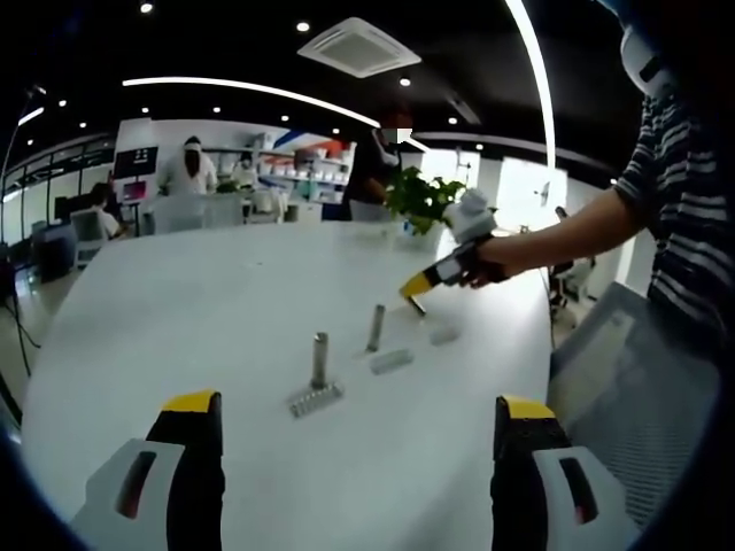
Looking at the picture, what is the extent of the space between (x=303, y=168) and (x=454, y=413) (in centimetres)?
428.1

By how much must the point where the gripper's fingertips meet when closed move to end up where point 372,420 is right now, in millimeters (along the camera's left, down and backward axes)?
(-4, 59, -72)

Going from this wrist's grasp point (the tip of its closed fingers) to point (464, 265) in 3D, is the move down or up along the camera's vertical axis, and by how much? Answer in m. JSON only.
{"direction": "up", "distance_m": 0.086}

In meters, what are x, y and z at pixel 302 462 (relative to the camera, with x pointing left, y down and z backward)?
(0.045, 0.129, -0.139)

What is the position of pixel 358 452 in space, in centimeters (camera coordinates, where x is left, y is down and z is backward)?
(0.4, 12.9, -15.5)

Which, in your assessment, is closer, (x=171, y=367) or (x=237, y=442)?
(x=237, y=442)

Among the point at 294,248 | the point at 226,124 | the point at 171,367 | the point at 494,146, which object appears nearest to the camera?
the point at 171,367

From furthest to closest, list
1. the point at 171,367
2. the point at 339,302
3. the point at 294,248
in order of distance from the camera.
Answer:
1. the point at 294,248
2. the point at 339,302
3. the point at 171,367

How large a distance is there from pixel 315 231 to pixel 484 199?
0.834 m

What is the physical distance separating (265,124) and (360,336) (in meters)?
5.282

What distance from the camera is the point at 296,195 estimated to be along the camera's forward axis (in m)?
4.172

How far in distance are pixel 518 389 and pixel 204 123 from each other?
5.523m

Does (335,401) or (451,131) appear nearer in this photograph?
(335,401)

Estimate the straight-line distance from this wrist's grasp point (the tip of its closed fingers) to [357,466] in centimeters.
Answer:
8.0

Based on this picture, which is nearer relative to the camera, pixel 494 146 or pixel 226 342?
pixel 226 342

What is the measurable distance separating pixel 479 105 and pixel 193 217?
14.230 feet

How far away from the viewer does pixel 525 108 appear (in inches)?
96.03

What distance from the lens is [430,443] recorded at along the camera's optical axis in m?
0.167

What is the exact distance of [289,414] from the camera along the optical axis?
180 mm

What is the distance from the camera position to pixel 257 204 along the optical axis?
99.96 inches

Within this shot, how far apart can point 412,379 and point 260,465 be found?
0.176 meters

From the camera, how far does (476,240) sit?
0.324m

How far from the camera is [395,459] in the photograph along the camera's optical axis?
151 mm

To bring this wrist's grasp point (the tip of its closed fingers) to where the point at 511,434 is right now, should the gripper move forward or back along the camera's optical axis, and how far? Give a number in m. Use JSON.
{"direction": "back", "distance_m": 0.051}

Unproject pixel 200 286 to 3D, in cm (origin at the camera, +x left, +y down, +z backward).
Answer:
(30.3, 0.2, -37.6)

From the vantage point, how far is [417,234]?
2.960 ft

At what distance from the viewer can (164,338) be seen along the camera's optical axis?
22.5 cm
